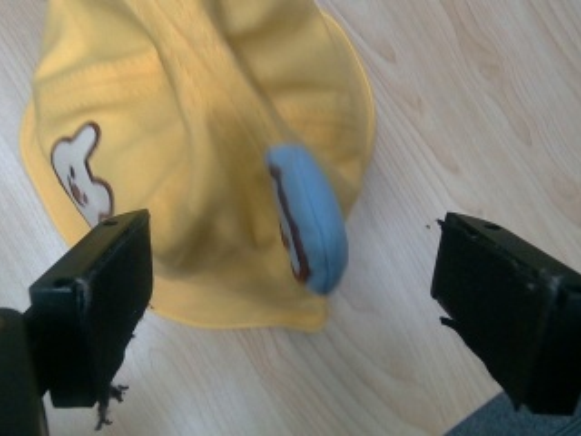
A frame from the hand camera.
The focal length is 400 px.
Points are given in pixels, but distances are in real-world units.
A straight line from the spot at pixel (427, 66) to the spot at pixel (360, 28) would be 2.0 inches long.
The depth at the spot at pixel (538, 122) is 11.4 inches.
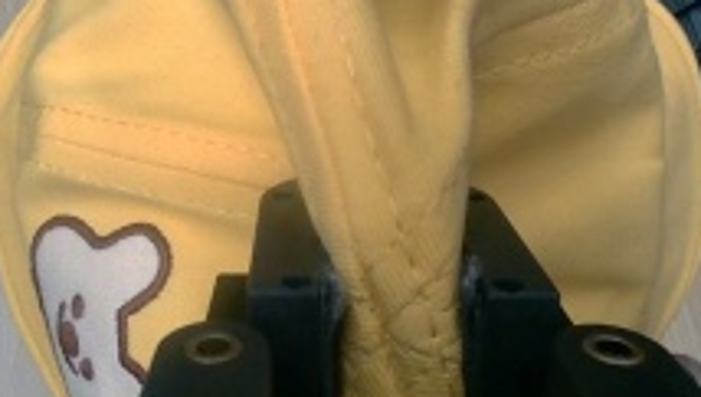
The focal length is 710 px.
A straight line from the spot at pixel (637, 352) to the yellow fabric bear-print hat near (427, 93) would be 1.6 inches long.
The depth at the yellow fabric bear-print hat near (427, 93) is 3.7 inches.
